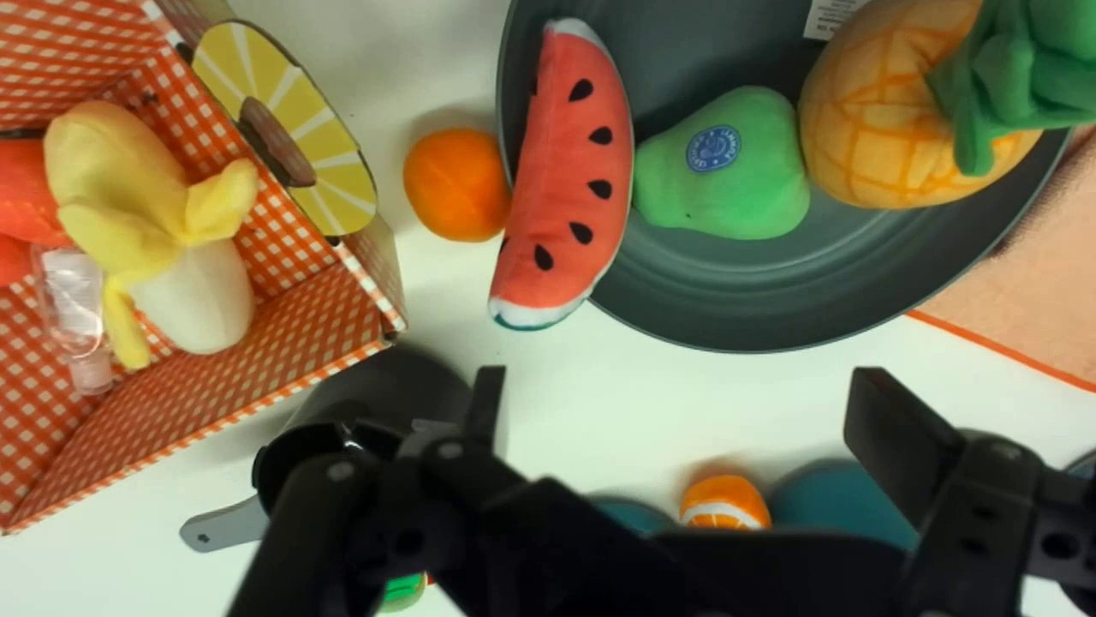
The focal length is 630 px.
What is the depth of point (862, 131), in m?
0.232
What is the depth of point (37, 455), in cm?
35.3
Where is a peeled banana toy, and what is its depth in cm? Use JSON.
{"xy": [162, 231], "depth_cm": 29.2}
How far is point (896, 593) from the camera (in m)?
0.075
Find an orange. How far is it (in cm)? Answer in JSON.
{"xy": [457, 184], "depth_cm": 29.3}
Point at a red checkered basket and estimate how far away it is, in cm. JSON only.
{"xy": [214, 393], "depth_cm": 31.1}
